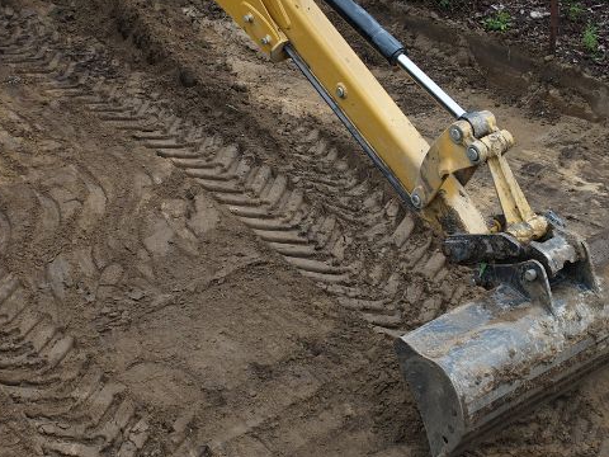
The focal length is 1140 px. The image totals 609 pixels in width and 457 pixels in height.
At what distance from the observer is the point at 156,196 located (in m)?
6.88

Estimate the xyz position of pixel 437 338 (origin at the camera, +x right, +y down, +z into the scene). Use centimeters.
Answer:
(57, 47, 498)

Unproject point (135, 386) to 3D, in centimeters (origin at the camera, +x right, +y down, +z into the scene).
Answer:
(-83, 77, 558)

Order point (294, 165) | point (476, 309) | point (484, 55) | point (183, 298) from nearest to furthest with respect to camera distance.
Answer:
point (476, 309), point (183, 298), point (294, 165), point (484, 55)

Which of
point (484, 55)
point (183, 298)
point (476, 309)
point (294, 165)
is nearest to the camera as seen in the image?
point (476, 309)

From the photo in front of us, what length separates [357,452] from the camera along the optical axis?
5.28 meters

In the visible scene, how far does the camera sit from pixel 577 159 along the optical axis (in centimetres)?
761

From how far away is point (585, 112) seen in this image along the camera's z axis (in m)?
8.06

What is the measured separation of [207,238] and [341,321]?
3.41ft

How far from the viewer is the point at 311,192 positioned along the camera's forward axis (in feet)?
23.0

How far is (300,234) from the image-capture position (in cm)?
667

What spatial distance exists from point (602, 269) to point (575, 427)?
744 mm

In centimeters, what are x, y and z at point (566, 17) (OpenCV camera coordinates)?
(205, -165, 898)

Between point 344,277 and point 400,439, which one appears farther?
point 344,277

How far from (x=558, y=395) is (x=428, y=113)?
3.22 metres

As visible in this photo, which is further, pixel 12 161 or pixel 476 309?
pixel 12 161

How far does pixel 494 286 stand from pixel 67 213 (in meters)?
2.72

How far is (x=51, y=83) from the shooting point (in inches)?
317

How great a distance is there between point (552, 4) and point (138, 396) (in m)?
4.52

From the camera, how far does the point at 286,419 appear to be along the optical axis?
5.44 m

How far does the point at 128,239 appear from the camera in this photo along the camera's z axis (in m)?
6.53

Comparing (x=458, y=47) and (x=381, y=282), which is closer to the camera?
(x=381, y=282)

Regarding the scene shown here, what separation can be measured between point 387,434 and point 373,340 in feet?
2.14
